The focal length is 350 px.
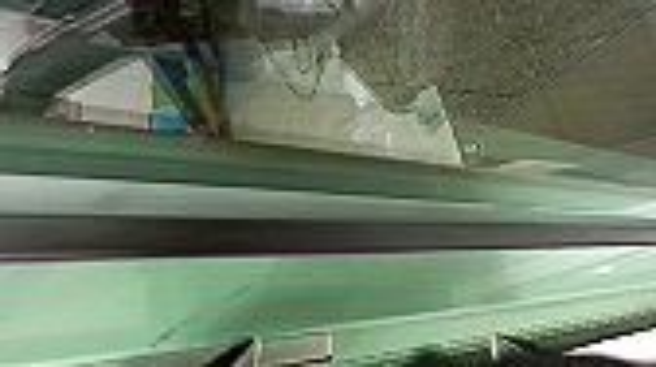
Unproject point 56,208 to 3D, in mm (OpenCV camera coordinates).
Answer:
(-143, 13, 186)

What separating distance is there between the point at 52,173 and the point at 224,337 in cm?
12.4

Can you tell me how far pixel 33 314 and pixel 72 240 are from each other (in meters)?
0.036

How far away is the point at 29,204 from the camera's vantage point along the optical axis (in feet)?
0.593

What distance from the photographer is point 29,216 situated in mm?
179

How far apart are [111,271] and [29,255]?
0.036m

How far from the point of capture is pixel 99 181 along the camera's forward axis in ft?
0.626

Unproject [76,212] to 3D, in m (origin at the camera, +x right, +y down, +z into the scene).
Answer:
(-0.136, 0.016, 0.190)

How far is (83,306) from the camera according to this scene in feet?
0.564

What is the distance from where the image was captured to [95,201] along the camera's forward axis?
0.193 m

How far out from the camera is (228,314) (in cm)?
19.5

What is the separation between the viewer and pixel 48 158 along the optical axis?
0.585ft

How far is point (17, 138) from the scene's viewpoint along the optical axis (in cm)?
17.1

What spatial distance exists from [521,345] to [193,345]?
0.524 ft

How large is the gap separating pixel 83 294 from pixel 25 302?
0.076ft

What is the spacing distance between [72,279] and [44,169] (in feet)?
0.187

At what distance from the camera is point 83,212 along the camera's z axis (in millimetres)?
192

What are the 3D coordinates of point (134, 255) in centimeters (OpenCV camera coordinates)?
(-10.2, 3.8, 18.7)
